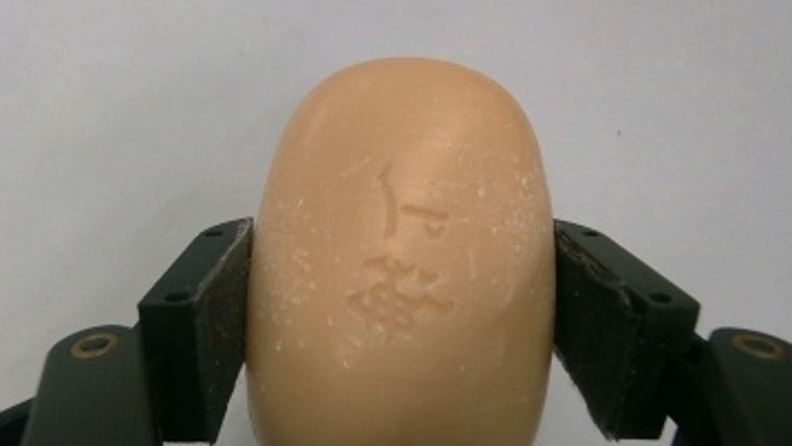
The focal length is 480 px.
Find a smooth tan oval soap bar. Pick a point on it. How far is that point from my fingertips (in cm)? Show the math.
Where the fingertips would meet: pixel (387, 244), depth ≈ 10.8 cm
Smooth tan oval soap bar: pixel (402, 272), depth ≈ 7.9 cm
Ahead = object depth - fingertip depth = 7.9 - 10.8 = -2.9 cm
Right of the fingertips ≈ 0.1 cm
Down from the fingertips ≈ 0.6 cm
Straight-line distance = sqrt(ahead^2 + right^2 + down^2) = sqrt((-2.9)^2 + 0.1^2 + 0.6^2) = 3.0 cm
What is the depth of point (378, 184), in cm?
8.4
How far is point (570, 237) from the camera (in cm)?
9.7
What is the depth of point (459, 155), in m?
0.087
